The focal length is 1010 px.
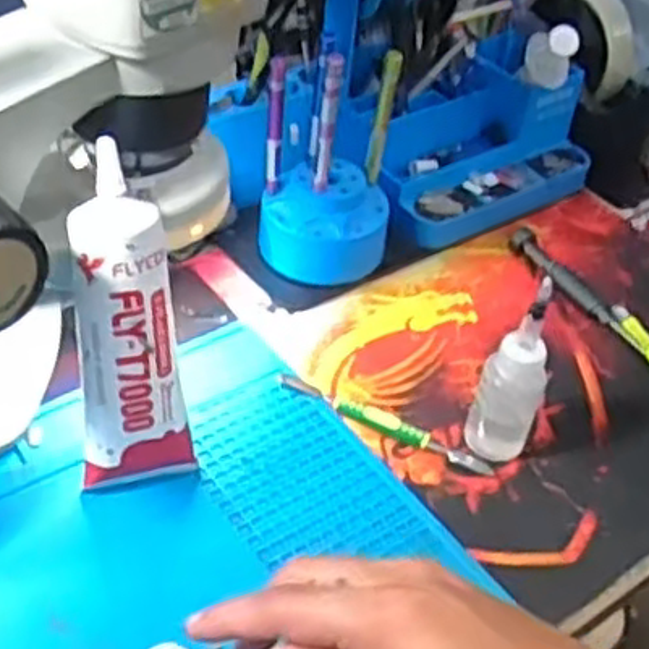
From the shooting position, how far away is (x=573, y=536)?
498 millimetres

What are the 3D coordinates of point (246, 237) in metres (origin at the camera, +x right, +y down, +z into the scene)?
(-0.048, -0.053, 0.617)

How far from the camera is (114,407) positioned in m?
0.45

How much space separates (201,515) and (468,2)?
1.274 feet

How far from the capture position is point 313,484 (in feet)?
1.64

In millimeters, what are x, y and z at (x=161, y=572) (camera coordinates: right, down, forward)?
(-75, 114, 459)

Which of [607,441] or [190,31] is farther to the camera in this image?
[607,441]

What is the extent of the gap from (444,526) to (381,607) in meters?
0.14

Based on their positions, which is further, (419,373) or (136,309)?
(419,373)

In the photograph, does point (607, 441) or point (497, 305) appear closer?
point (607, 441)

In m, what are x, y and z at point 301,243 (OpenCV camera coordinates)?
(-0.013, -0.047, 0.585)

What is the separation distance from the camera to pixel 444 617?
1.121 ft

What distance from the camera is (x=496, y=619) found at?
13.72 inches

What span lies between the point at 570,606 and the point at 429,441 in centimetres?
10.8

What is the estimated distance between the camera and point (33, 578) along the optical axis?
1.462 ft

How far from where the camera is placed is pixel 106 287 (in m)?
0.41

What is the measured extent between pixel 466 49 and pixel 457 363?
219 millimetres

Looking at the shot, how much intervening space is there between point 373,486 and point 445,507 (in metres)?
0.04

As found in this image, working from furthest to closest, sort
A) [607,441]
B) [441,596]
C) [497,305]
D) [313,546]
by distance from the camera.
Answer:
[497,305], [607,441], [313,546], [441,596]

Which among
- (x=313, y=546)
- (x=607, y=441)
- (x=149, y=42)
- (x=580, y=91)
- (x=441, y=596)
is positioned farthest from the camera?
(x=580, y=91)

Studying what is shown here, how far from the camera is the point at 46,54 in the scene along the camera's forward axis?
1.331 ft

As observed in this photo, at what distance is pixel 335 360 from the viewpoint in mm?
566

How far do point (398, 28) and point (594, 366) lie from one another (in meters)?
0.23
